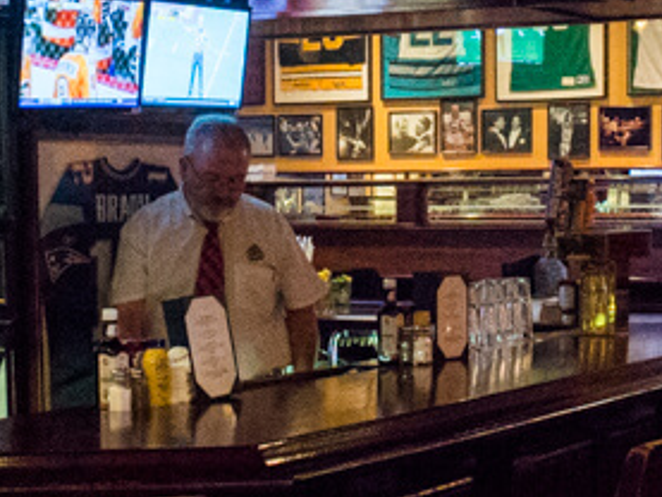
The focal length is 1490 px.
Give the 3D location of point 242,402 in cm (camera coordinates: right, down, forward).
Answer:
(-18, 32, 309)

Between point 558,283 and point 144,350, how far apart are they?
2.07 metres

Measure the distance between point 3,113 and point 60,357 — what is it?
866 millimetres

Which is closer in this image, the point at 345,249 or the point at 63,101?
the point at 63,101

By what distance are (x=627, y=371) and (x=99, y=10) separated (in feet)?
7.34

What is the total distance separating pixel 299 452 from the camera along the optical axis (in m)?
2.60

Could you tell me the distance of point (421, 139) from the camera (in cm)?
1263

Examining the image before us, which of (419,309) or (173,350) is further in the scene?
(419,309)

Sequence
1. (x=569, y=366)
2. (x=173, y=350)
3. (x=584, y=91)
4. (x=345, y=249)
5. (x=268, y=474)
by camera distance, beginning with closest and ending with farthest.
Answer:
(x=268, y=474) → (x=173, y=350) → (x=569, y=366) → (x=345, y=249) → (x=584, y=91)

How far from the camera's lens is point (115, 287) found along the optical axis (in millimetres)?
4807

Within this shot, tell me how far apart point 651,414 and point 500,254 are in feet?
17.4

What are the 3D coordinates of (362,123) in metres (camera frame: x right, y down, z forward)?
(0.27, -1.08, 12.85)

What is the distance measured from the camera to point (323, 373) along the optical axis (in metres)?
3.64

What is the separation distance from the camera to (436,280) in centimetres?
486

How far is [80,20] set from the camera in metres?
4.95

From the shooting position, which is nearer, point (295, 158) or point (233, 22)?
point (233, 22)

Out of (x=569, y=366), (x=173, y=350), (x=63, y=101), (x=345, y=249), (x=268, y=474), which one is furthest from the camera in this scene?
(x=345, y=249)

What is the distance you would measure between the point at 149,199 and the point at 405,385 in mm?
2423

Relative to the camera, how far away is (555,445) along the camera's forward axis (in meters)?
3.58

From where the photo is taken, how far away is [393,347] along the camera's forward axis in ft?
12.4

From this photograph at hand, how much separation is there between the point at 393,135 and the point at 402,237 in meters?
3.10

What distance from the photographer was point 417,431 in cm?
290

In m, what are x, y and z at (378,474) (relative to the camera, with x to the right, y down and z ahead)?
(0.10, 0.45, 2.98)
